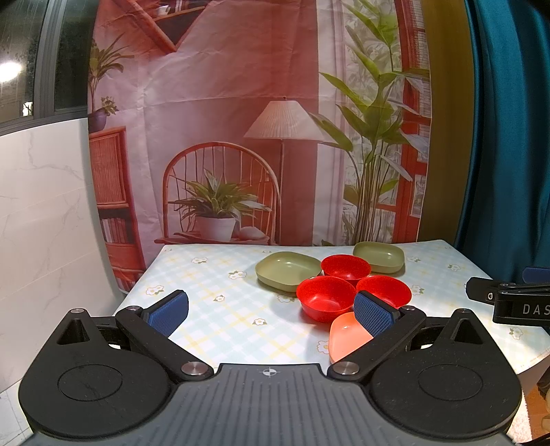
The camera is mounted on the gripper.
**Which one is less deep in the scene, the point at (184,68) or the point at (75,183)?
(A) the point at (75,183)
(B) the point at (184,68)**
B

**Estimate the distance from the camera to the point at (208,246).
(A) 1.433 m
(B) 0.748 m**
B

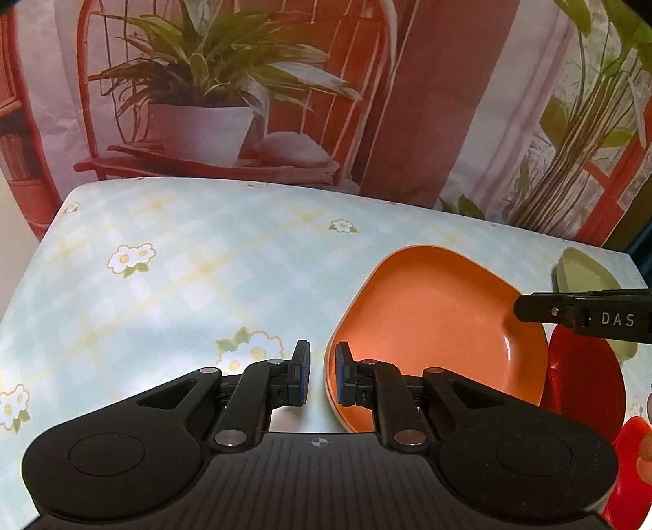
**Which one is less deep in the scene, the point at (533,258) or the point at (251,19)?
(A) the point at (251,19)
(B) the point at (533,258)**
A

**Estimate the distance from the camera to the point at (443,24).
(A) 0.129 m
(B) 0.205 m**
B

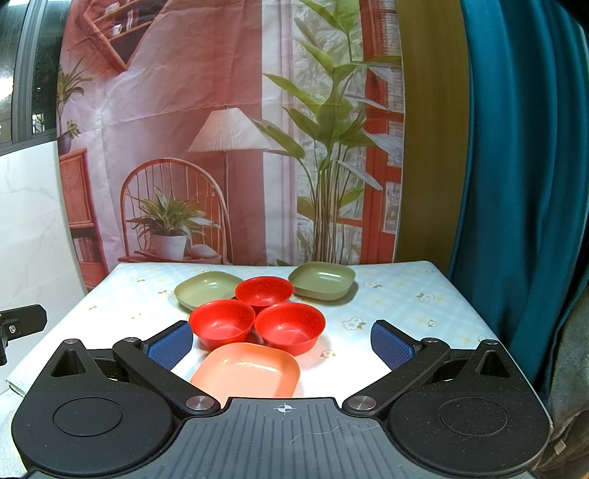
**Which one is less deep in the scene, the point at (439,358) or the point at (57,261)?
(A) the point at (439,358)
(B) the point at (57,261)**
A

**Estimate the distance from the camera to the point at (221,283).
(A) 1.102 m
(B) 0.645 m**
B

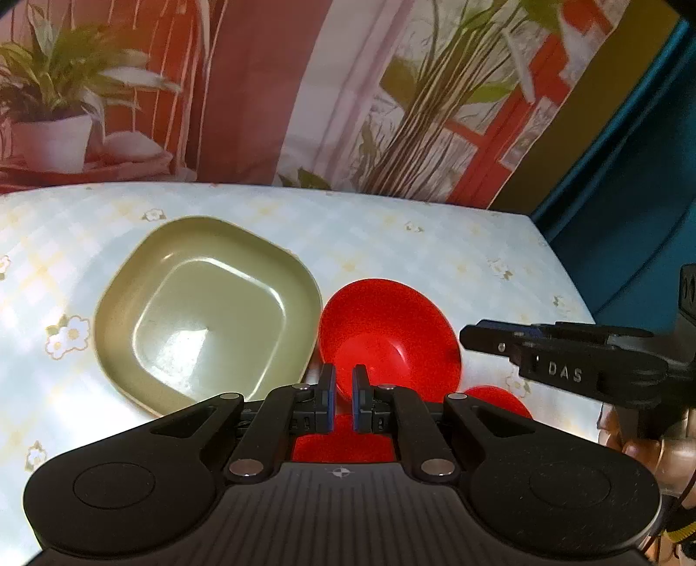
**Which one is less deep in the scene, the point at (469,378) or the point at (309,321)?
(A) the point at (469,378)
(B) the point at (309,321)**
B

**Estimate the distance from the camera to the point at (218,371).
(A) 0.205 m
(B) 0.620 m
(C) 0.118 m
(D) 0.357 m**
A

